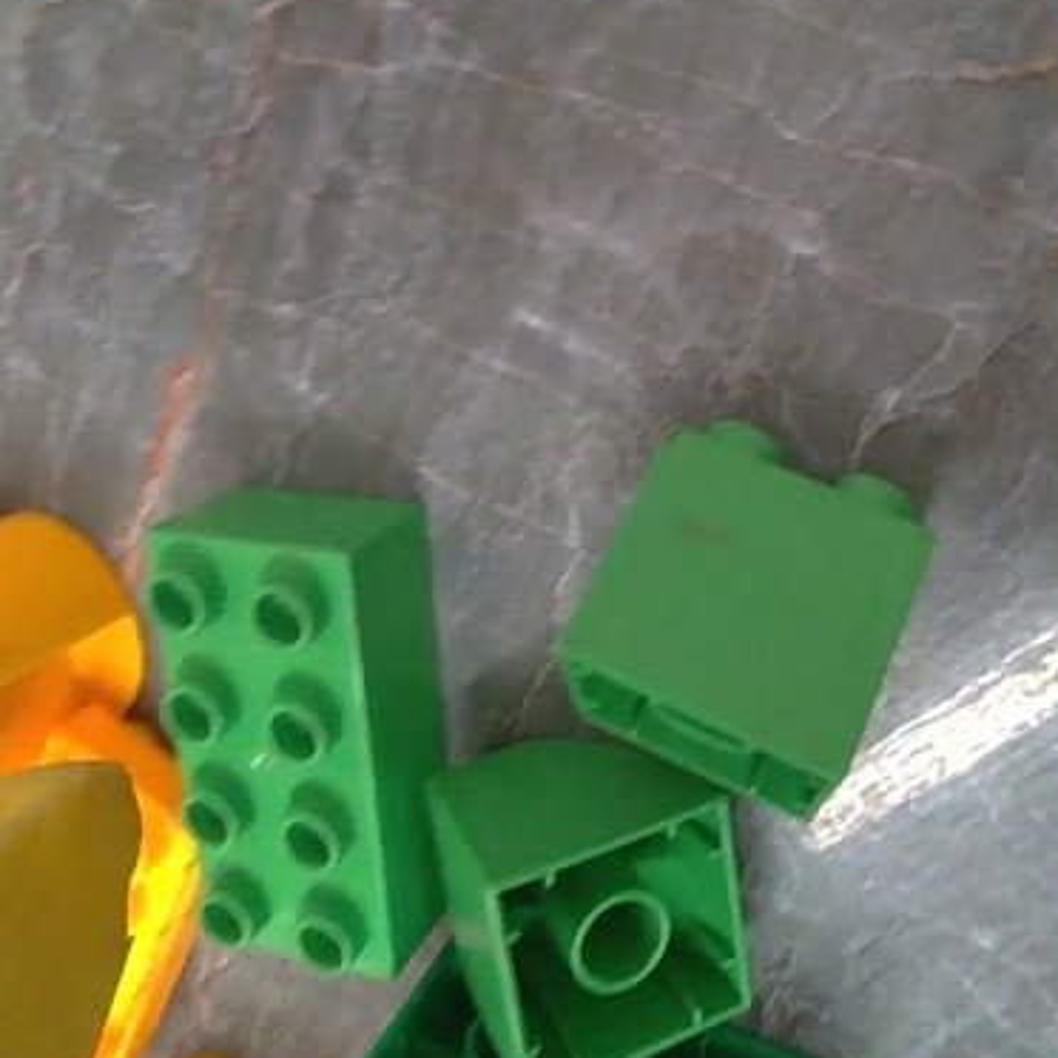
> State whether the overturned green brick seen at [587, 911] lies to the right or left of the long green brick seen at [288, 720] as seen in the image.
Right
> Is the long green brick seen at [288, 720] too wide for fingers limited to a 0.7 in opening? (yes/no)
Yes
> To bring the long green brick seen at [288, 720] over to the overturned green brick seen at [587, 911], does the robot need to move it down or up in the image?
Down
